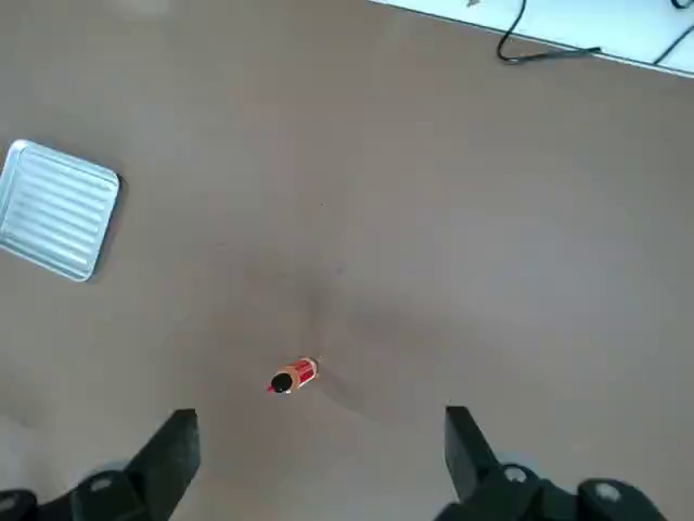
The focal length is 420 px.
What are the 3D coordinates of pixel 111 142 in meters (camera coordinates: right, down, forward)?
(-0.412, -0.208, 0.724)

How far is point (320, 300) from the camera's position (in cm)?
61.8

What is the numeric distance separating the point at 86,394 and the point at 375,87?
69.5 cm

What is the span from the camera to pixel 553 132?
0.546 metres

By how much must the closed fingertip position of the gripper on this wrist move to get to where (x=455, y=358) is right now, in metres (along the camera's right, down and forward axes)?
(0.153, 0.075, 0.409)

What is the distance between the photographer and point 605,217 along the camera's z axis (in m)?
0.526

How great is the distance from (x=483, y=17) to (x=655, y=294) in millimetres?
426

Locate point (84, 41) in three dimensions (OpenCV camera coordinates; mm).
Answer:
(-476, -397, 749)

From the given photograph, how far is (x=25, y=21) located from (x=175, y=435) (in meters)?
0.999

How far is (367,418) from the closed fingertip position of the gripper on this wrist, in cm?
46.9

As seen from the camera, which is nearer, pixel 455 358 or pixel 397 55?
pixel 455 358

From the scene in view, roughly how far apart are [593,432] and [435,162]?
0.402 meters

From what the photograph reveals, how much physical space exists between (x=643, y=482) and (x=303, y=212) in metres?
0.558

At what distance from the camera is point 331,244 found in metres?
0.617

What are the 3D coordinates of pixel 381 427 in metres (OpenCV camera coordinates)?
(0.046, 0.231, 0.587)

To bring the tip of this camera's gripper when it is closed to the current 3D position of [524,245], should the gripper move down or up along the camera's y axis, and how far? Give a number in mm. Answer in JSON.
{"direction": "up", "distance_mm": 76}

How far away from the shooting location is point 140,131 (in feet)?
2.330

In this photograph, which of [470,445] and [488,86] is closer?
[470,445]

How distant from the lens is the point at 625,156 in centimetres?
52.3

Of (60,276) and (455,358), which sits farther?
(60,276)

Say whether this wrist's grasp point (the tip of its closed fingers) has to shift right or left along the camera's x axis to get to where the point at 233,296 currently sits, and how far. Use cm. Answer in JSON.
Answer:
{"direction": "left", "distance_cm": 17.0}

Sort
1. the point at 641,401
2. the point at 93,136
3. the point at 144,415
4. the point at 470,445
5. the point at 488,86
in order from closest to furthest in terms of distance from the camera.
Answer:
the point at 470,445, the point at 641,401, the point at 488,86, the point at 144,415, the point at 93,136

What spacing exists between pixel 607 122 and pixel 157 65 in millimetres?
695

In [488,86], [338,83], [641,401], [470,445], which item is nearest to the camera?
[470,445]

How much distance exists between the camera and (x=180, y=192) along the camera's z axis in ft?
2.247

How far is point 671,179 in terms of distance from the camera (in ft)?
1.669

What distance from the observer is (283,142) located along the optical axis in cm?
64.3
